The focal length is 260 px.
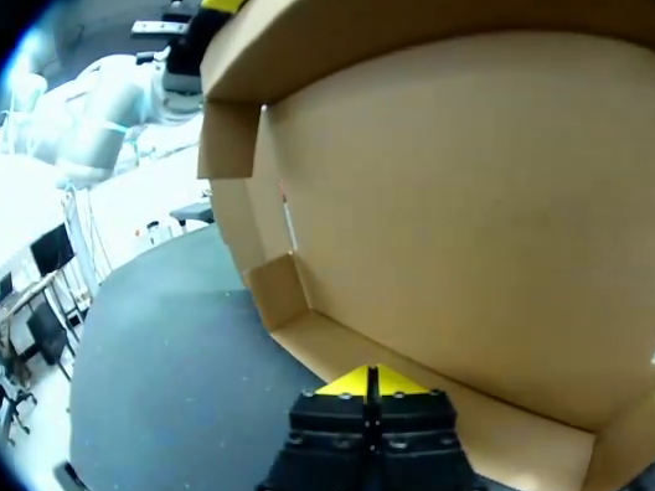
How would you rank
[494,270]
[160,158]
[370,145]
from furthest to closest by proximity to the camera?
1. [160,158]
2. [370,145]
3. [494,270]

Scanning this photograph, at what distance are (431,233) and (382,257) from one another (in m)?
0.028

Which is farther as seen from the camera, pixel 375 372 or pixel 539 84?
pixel 375 372

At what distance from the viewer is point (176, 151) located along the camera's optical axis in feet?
6.041

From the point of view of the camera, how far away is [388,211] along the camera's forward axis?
0.099 metres

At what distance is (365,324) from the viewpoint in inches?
5.45

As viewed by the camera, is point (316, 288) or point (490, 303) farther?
point (316, 288)

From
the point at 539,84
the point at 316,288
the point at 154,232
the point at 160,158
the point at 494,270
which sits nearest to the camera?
the point at 539,84

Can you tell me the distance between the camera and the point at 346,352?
13.5 centimetres

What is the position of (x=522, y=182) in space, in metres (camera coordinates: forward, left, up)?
(0.055, -0.052, 0.019)

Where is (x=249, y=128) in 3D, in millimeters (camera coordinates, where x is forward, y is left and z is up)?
(136, 47, 68)

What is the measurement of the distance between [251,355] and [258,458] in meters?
0.072

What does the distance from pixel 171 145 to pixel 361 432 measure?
7.760ft

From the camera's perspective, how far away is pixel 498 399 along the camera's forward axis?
0.264ft

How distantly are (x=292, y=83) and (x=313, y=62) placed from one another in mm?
24

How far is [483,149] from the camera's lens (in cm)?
6.1

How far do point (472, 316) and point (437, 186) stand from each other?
50 millimetres

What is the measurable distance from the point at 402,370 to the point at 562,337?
3.10 inches

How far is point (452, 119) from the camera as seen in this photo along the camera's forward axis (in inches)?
2.59

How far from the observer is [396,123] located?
0.269ft

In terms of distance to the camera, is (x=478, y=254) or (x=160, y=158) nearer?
(x=478, y=254)

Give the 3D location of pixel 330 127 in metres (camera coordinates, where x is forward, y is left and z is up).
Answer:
(0.107, 0.000, 0.053)

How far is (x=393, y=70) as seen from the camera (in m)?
0.074
